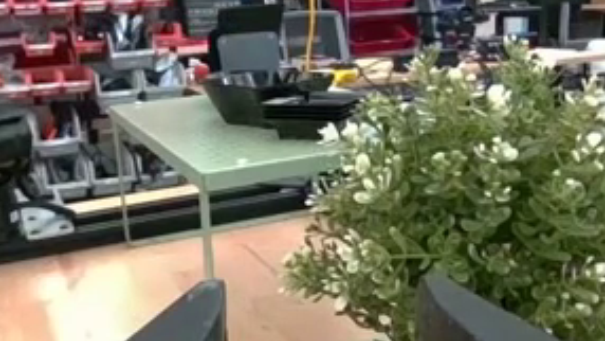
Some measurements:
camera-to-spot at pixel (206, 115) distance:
0.61 m
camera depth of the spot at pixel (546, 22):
4.97 m
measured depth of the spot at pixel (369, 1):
3.57 m
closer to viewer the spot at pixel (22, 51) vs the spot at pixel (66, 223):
the spot at pixel (66, 223)
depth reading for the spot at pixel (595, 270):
0.29 m
